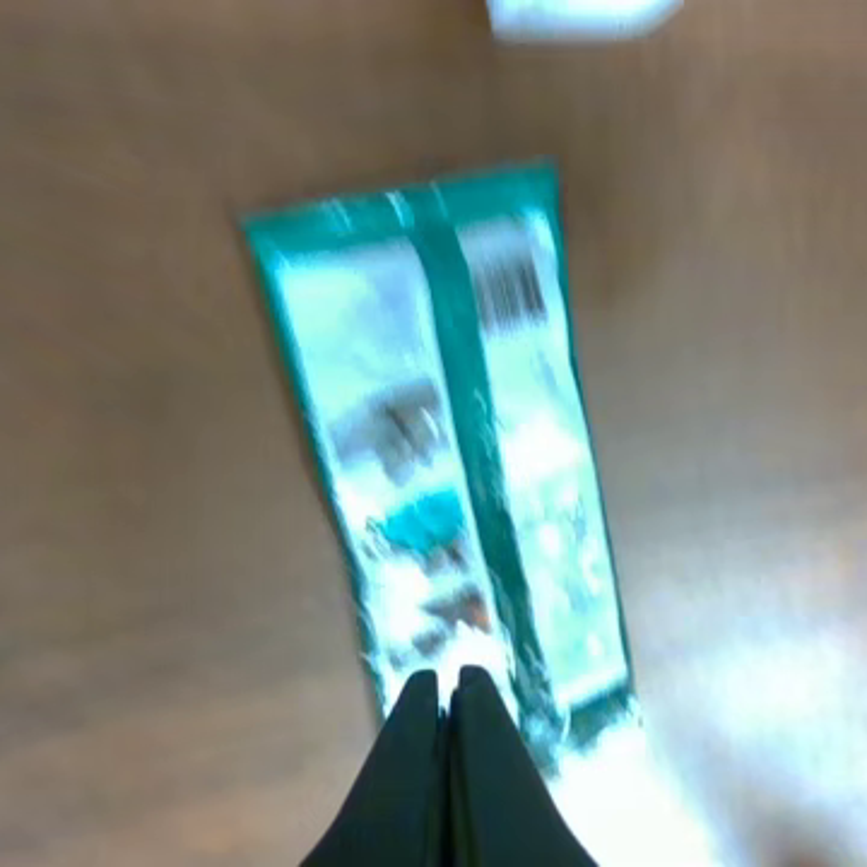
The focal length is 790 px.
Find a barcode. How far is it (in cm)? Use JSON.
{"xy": [509, 292], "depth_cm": 35.7}
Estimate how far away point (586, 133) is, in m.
0.376
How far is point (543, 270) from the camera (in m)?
0.365
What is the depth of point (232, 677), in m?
0.344
